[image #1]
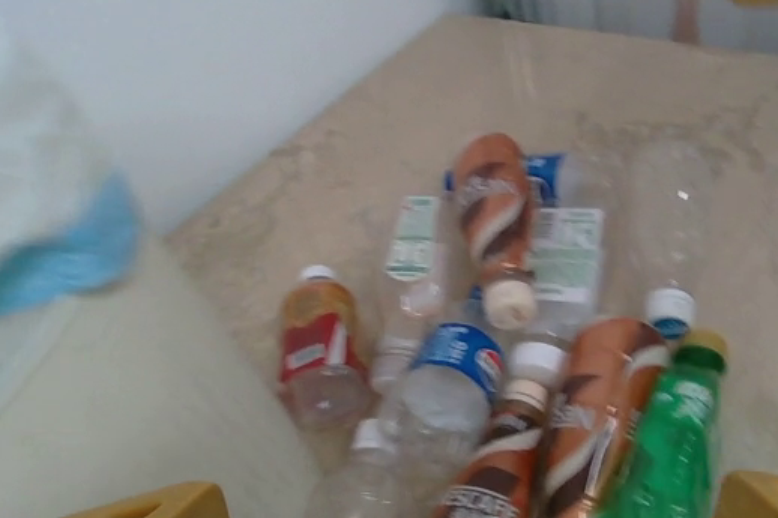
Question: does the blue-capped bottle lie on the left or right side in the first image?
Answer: right

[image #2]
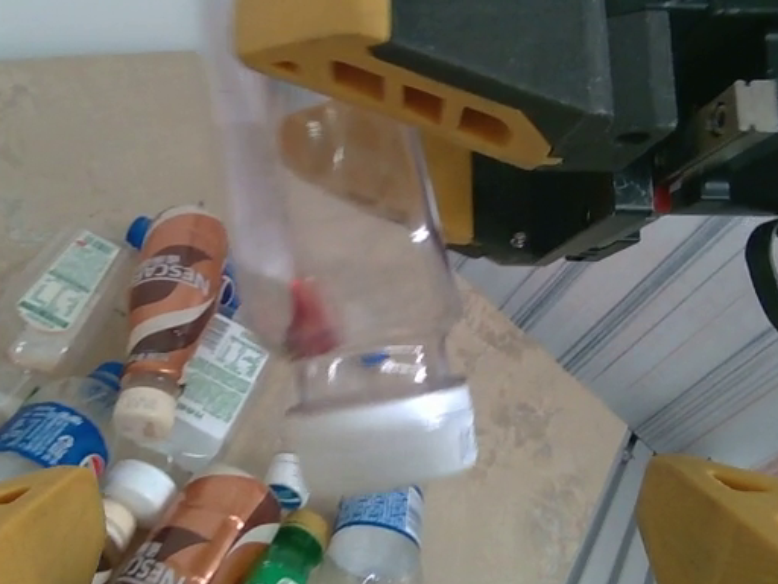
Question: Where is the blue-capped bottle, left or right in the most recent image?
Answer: left

